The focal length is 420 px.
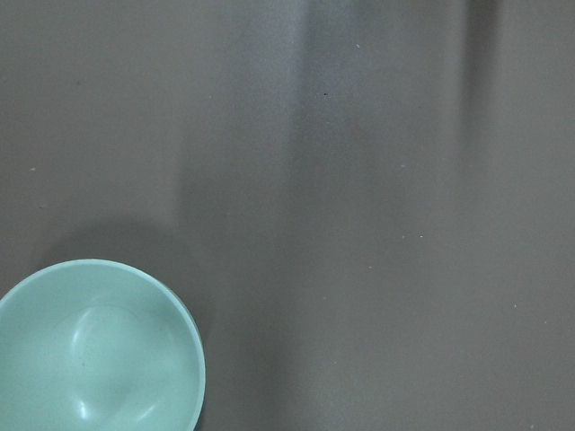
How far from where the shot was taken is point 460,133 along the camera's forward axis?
305mm

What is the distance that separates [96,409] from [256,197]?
183 mm

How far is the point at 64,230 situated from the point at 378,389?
251 mm

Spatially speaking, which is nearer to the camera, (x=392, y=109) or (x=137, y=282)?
(x=137, y=282)

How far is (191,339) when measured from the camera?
24.5 cm

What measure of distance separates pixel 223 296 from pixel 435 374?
0.524ft

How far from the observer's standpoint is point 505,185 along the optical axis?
0.303 m

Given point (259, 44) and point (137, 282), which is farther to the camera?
point (259, 44)

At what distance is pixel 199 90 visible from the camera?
0.307 meters

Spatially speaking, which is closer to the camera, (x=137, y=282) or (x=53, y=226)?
(x=137, y=282)

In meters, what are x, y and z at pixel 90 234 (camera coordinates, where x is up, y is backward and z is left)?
(-0.015, -0.299, 0.143)

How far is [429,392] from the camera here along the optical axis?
292 mm

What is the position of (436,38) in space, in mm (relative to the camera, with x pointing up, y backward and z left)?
(132, -311, -110)

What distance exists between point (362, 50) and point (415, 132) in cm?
7.3

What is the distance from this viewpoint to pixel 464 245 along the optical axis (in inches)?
11.79

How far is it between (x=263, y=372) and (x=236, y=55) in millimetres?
231

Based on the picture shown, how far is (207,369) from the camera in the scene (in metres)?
0.293

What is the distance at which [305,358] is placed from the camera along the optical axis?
0.962 feet

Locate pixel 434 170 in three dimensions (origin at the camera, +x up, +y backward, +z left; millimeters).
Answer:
(32, -303, -106)

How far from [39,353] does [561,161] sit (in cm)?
38.8

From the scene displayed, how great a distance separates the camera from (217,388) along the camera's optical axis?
0.957 ft
